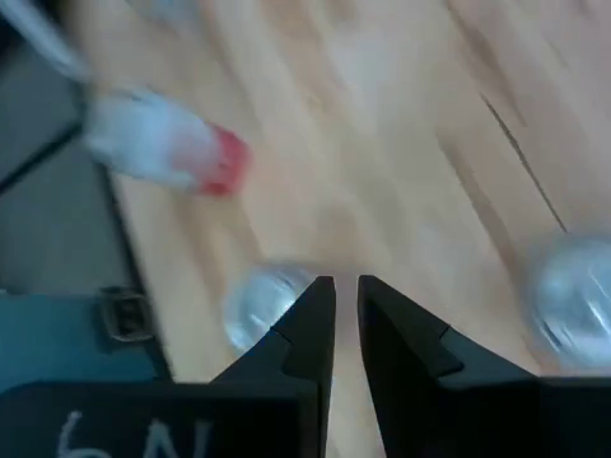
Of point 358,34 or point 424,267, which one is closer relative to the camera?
point 424,267

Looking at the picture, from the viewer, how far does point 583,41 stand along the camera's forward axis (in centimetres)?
27.8

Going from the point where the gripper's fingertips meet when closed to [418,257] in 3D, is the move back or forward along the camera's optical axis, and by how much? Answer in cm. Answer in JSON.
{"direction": "forward", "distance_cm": 20.6}

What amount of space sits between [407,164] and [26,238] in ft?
6.41

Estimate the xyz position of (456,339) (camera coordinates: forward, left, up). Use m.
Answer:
(0.070, -0.026, -0.019)

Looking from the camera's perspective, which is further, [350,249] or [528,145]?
[350,249]

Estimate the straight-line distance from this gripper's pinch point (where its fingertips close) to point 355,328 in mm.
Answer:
232

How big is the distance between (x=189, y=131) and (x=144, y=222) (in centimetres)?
16.6

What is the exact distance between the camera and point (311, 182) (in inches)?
14.18

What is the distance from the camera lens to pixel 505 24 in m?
0.30

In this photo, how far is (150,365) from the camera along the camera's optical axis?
1.353 ft

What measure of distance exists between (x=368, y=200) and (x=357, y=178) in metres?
0.02

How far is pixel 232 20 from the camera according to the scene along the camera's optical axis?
41.5 centimetres

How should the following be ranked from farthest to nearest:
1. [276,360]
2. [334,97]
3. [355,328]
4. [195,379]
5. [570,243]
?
[195,379] > [334,97] > [355,328] > [570,243] > [276,360]

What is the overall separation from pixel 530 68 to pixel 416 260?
0.528 feet

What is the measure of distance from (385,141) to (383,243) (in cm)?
8.3

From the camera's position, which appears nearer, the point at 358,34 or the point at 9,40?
the point at 358,34

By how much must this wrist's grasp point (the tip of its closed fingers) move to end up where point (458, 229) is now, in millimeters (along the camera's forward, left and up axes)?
(195, -101, 18)

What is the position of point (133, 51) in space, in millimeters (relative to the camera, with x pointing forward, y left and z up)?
(475, 198, 204)

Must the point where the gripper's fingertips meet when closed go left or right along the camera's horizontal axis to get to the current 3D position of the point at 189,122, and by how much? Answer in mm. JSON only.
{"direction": "left", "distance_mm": 102}

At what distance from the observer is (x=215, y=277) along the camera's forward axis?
15.56 inches

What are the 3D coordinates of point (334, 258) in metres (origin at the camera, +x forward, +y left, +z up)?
(0.345, -0.024, -0.025)

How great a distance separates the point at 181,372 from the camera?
1.324 ft

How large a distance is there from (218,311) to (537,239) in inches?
10.81

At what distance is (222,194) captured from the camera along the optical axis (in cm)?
38.8

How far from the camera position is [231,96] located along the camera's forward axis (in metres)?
0.41

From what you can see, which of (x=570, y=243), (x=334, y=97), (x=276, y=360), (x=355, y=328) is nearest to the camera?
(x=276, y=360)
